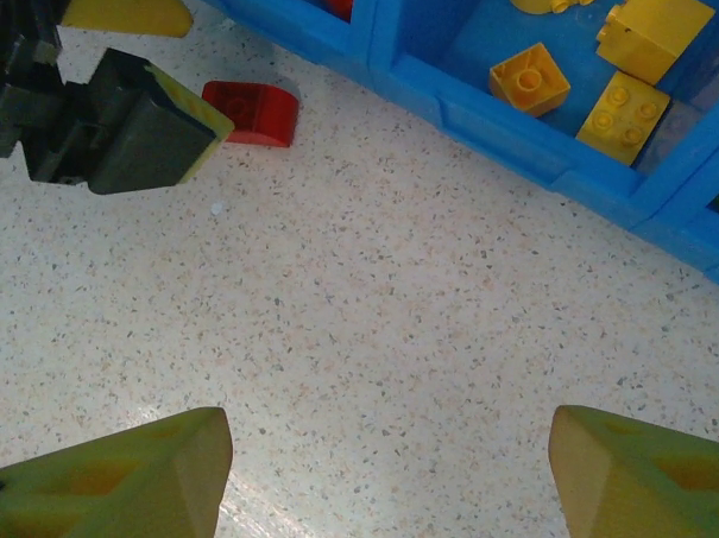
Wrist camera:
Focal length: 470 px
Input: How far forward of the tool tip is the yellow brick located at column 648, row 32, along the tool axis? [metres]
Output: 0.197 m.
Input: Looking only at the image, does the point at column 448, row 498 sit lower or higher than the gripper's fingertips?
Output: Lower.
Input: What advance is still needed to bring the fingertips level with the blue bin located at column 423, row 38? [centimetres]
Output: 20.3 cm.
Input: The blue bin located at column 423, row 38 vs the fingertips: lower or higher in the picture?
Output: Higher.
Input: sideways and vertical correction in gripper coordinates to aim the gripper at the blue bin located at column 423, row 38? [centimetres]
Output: 2.0 cm right / 6.8 cm up.
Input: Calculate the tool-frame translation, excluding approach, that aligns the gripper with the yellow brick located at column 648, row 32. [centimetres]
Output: 13.5 cm right / 7.1 cm up.
